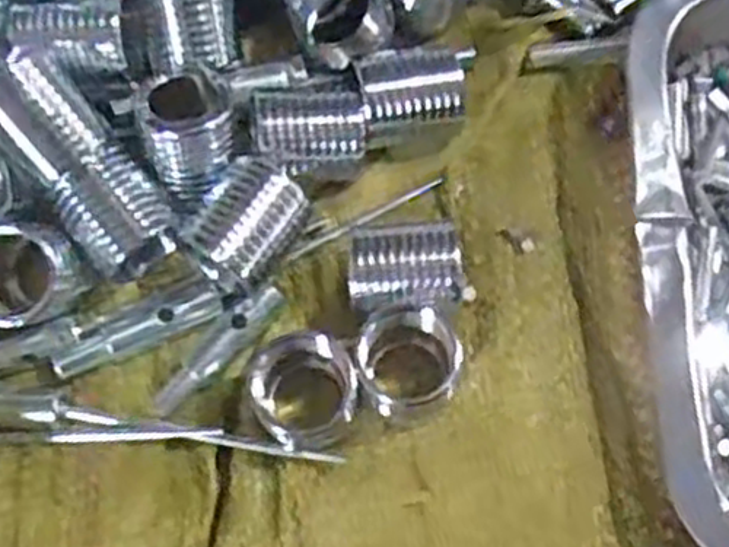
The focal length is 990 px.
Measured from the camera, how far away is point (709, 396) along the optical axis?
0.912 feet

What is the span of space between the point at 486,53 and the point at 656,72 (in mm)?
62

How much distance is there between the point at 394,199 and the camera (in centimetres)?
31.5

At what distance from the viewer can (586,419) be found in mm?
284

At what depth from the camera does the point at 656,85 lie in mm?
289

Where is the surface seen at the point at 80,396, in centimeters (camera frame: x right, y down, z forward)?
(-8.3, 3.6, 29.1)

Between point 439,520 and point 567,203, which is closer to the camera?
point 439,520

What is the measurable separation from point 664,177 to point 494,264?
5.6cm

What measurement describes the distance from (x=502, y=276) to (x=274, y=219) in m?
0.07

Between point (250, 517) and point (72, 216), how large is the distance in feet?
0.33

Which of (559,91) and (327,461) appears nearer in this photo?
(327,461)

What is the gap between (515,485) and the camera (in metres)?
0.28

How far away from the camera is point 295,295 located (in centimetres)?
30.5

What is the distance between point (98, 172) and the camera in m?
0.29

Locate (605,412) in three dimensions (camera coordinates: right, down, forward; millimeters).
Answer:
(71, 41, 289)

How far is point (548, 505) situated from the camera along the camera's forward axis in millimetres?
278

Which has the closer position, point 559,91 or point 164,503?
point 164,503

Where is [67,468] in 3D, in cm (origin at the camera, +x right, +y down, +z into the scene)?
(-8.4, 5.5, 27.8)

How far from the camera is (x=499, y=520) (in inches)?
10.95

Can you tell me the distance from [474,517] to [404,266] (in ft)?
0.24
